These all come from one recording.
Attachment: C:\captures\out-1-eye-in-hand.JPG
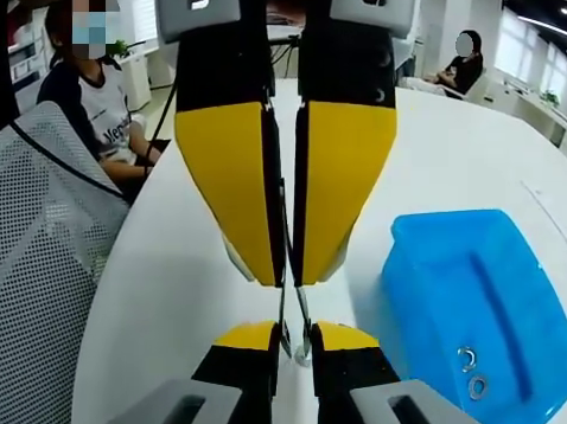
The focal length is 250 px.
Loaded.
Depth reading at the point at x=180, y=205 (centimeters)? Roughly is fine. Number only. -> 24
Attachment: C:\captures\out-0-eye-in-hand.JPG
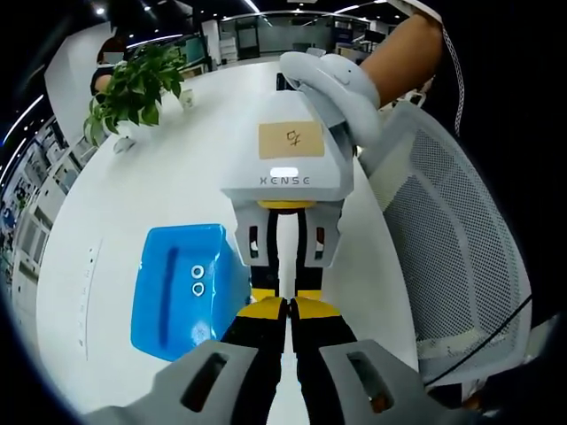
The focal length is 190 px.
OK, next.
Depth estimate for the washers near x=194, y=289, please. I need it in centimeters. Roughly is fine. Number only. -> 21
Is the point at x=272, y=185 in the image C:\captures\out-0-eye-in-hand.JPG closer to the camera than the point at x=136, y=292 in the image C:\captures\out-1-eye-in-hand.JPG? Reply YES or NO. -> YES
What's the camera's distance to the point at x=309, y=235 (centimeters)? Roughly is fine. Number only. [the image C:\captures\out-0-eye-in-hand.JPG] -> 14
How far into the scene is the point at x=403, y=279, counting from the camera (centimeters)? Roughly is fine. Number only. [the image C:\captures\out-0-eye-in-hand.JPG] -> 21
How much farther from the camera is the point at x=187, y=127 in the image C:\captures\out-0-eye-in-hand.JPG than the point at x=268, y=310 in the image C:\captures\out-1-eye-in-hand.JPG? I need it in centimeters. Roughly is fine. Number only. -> 33
